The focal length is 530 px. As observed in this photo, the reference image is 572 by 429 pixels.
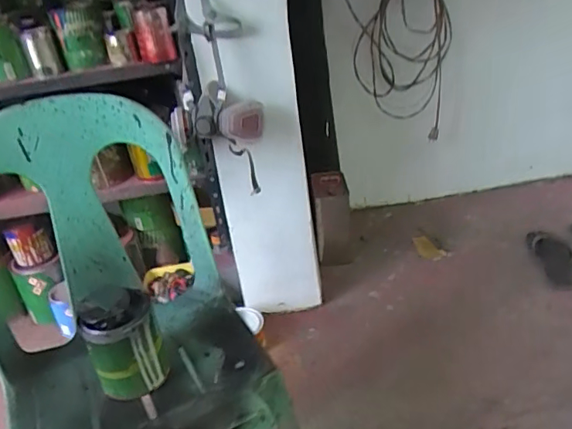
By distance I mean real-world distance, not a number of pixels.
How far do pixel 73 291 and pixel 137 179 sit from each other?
1.830ft

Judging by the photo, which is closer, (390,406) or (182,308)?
(182,308)

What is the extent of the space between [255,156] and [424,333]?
0.616 metres

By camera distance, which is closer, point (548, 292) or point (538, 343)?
point (538, 343)

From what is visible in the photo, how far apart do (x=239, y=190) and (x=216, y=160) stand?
103 mm

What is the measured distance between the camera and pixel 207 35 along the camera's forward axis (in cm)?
122.6

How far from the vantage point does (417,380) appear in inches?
48.76

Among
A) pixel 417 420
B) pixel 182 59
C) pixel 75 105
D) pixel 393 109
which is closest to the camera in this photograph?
pixel 75 105

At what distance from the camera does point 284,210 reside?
1.342 metres

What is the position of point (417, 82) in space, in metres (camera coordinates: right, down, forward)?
(0.437, -0.437, 1.751)

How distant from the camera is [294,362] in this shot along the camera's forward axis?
137.8cm

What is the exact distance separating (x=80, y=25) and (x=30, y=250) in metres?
0.699

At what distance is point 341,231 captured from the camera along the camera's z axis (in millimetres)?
1672

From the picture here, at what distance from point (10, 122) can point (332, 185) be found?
37.55 inches

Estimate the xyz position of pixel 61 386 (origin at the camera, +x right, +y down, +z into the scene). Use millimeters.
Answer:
(-357, 274, 840)

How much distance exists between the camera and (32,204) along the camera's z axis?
156.0 cm

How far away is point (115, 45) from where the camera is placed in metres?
1.421

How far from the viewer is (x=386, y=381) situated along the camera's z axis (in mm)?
1263

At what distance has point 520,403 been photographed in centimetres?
114.2

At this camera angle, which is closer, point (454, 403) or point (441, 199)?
point (454, 403)

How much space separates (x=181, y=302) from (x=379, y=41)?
1.274 m

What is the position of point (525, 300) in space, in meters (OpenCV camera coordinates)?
(0.621, 0.224, 1.371)

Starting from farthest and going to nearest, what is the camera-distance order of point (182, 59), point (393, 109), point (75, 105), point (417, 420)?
point (393, 109) > point (182, 59) > point (417, 420) > point (75, 105)
